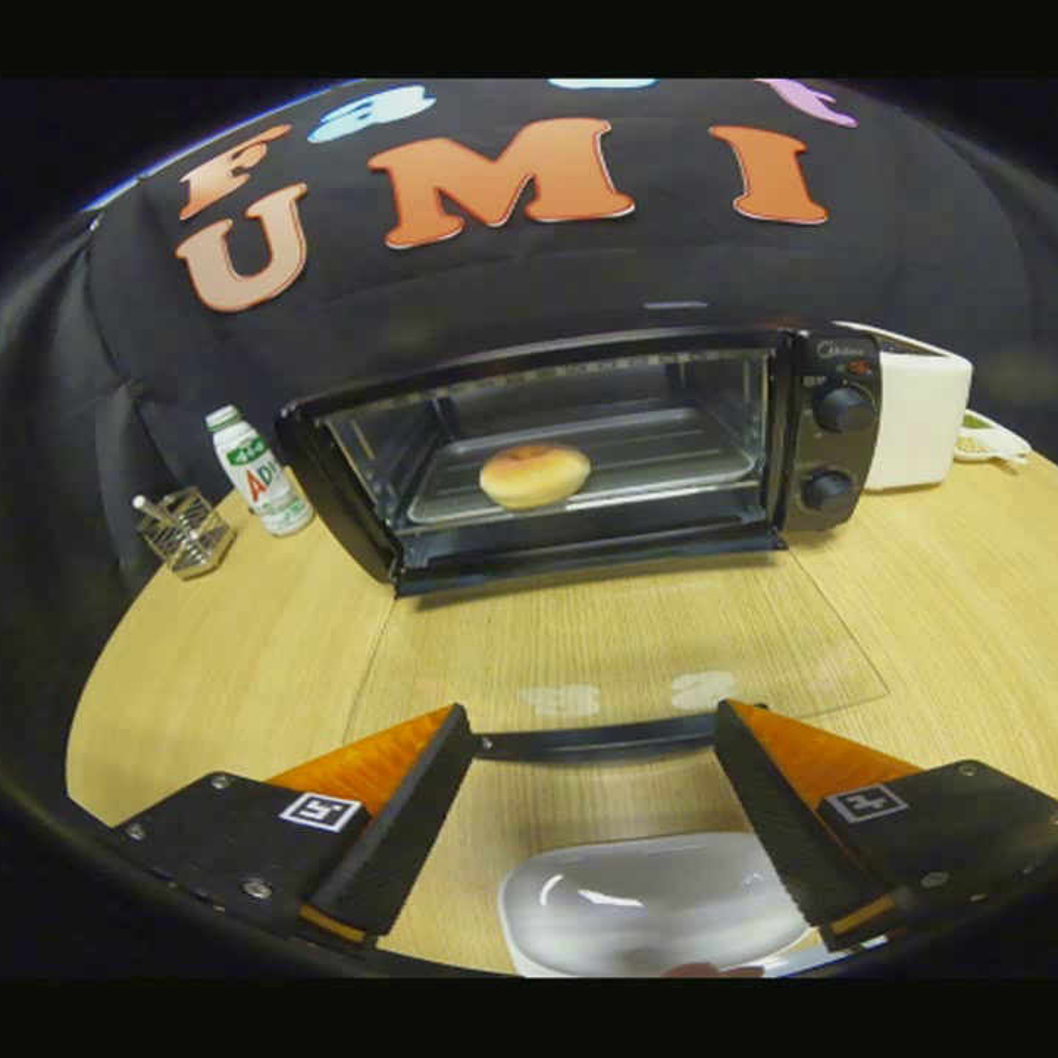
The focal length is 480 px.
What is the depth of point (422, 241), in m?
0.553
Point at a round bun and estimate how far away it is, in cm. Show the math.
Position in the image: (534, 475)
Edges: (482, 489), (590, 462)
Size in the image = √((590 − 482)² + (489 − 462)²) = 111 px
Physical size ≈ 7.2 cm
Depth = focal length × physical size ÷ size in the image = 480 × 7.2 ÷ 111 = 31.1 cm
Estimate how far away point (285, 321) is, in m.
0.619
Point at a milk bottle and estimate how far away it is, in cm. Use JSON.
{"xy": [259, 470], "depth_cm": 43.1}
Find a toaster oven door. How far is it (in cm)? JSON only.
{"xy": [614, 647], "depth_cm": 28.2}
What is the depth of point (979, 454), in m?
0.358
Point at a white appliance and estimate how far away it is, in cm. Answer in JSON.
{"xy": [919, 412], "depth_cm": 29.1}
